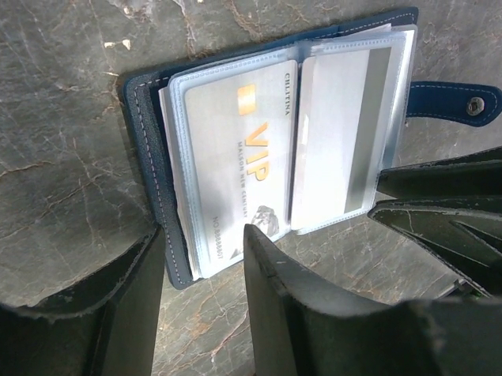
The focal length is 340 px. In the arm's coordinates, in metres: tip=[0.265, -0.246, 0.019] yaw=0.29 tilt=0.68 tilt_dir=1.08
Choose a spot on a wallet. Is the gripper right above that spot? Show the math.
Wallet: pixel (468, 104)
Spot straight below the gripper: (199, 230)
Gap right in the picture ≈ 0.141 m
Gap up in the picture ≈ 0.047 m
Picture right, in the arm's axes = (cos(yaw), sin(yaw)) = (cos(0.29), sin(0.29)) = (0.958, 0.286)
Picture up, in the arm's axes = (-sin(yaw), cos(yaw)) = (-0.286, 0.958)
Move = gap right × picture right + gap up × picture up = 0.141 × (0.958, 0.286) + 0.047 × (-0.286, 0.958) = (0.122, 0.085) m
New position = tip + move = (0.265, -0.246) + (0.122, 0.085) = (0.387, -0.161) m
Length of the move = √(0.122² + 0.085²) = 0.149 m
Lined up (within 0.02 m)? 0.149 ≥ 0.02, so no
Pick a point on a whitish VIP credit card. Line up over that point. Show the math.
Whitish VIP credit card: pixel (239, 107)
Spot straight below the gripper: (199, 230)
Gap right in the picture ≈ 0.017 m
Gap up in the picture ≈ 0.052 m
Picture right, in the arm's axes = (cos(yaw), sin(yaw)) = (cos(0.29), sin(0.29)) = (0.958, 0.286)
Picture up, in the arm's axes = (-sin(yaw), cos(yaw)) = (-0.286, 0.958)
Move = gap right × picture right + gap up × picture up = 0.017 × (0.958, 0.286) + 0.052 × (-0.286, 0.958) = (0.001, 0.055) m
New position = tip + move = (0.265, -0.246) + (0.001, 0.055) = (0.266, -0.191) m
Length of the move = √(0.001² + 0.055²) = 0.055 m
Lined up before moving (within 0.02 m)? 0.055 ≥ 0.02, so no
